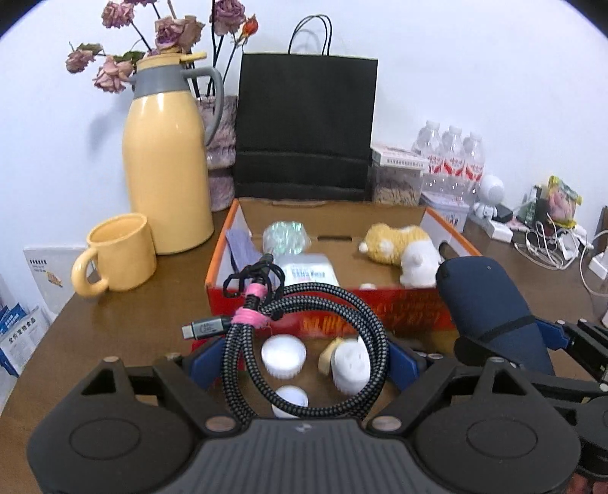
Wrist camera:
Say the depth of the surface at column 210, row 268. 26.4 centimetres
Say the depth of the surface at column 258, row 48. 45.7 centimetres
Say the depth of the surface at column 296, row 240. 37.3 centimetres
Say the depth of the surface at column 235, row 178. 52.7 centimetres
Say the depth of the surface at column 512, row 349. 13.6 centimetres
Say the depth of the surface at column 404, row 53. 45.7 centimetres
